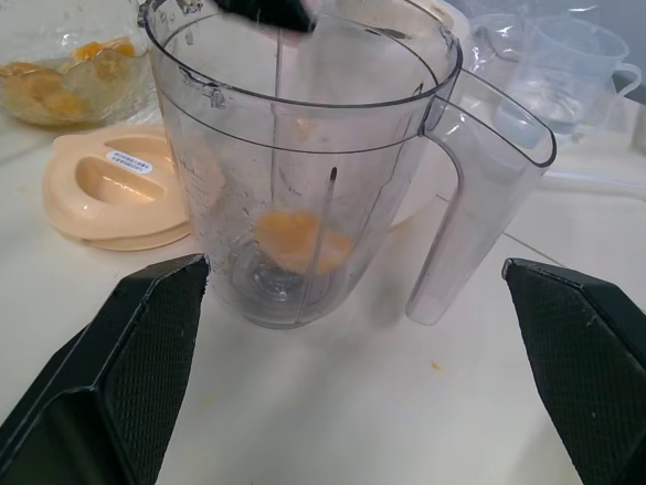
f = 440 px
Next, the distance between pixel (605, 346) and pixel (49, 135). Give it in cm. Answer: 43 cm
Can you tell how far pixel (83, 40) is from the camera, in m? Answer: 0.44 m
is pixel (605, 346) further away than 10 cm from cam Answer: no
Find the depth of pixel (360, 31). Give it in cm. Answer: 23 cm
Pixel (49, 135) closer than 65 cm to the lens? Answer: yes
